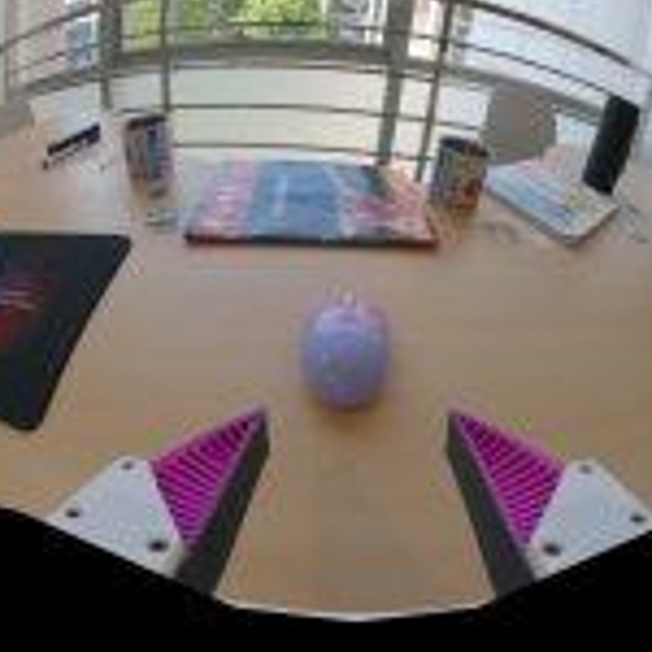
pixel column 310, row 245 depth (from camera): 39.1 centimeters
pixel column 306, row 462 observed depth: 23.4 centimeters
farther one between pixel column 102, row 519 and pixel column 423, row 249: pixel column 423, row 249
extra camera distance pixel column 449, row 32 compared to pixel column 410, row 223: 78.3 centimeters
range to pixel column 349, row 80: 149.6 centimeters
